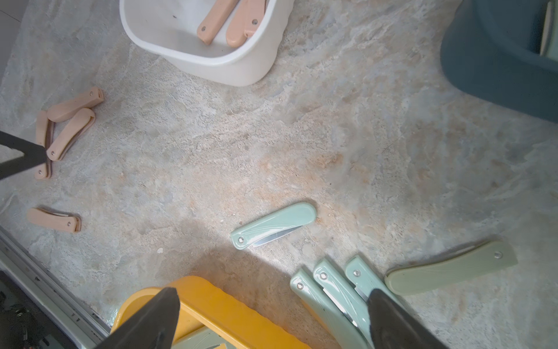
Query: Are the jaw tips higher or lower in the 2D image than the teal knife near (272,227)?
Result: Lower.
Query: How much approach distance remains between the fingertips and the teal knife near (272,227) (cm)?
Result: ~11.0 centimetres.
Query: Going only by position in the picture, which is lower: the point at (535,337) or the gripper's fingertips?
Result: The point at (535,337).
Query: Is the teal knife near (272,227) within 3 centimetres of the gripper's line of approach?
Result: Nope.
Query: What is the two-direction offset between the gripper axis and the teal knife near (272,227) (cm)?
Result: Left by 0.1 centimetres, down by 4.9 centimetres.
